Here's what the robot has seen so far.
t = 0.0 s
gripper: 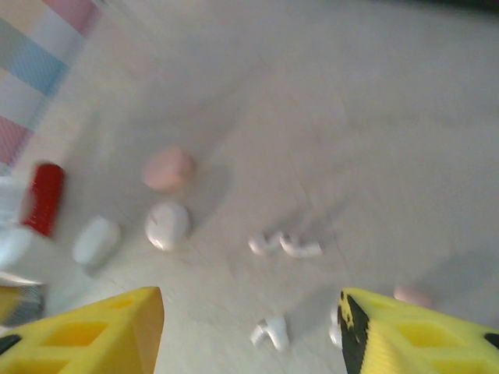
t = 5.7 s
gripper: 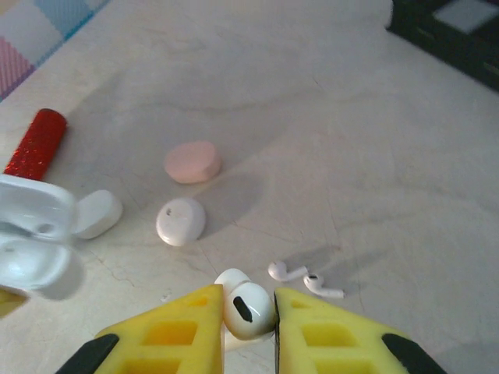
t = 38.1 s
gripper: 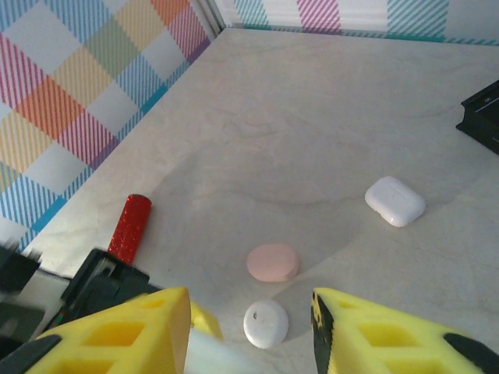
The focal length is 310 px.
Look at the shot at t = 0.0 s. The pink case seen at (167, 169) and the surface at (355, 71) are 0.214 meters apart.
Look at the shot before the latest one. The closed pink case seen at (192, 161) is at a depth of 0.317 meters.
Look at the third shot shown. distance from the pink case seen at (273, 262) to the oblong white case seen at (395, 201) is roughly 0.153 meters
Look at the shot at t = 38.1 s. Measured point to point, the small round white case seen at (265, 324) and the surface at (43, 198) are 0.555 meters apart.
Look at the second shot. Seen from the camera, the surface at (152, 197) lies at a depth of 0.340 meters.
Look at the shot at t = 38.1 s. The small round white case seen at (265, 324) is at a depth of 0.322 meters.
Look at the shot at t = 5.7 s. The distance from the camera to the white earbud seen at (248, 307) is 0.081 meters.
